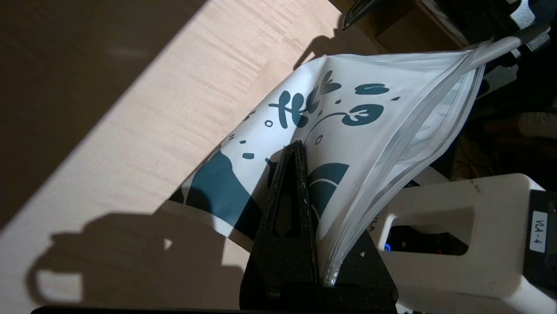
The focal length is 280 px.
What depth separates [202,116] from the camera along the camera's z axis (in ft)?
0.794

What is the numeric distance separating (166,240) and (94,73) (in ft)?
0.454

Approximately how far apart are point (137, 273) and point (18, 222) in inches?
3.13

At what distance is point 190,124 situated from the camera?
23.6cm

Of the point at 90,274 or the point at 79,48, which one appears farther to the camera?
the point at 79,48

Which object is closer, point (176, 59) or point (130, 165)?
point (130, 165)

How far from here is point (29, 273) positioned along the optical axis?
0.573ft

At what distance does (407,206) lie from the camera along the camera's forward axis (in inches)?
16.65

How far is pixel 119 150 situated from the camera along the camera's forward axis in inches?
8.22

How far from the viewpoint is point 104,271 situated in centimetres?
19.1

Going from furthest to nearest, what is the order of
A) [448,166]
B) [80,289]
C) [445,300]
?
[448,166] > [445,300] > [80,289]

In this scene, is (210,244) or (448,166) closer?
(210,244)

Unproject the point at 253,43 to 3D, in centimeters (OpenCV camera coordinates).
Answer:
(-2.6, -11.6, 27.8)

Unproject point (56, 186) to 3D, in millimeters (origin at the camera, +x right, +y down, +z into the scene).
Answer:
(-151, 17, 189)

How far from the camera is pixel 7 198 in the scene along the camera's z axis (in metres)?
0.177

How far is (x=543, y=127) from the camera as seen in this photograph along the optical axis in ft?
3.755

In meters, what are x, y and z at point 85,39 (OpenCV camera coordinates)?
(-0.149, -0.094, 0.214)

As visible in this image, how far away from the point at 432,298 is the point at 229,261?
0.271 meters

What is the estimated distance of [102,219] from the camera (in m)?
0.196

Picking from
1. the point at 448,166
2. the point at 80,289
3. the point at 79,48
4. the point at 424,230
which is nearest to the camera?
the point at 80,289

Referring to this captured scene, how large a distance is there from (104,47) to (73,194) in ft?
0.377

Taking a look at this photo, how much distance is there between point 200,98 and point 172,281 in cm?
14.8

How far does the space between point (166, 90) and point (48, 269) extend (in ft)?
0.489
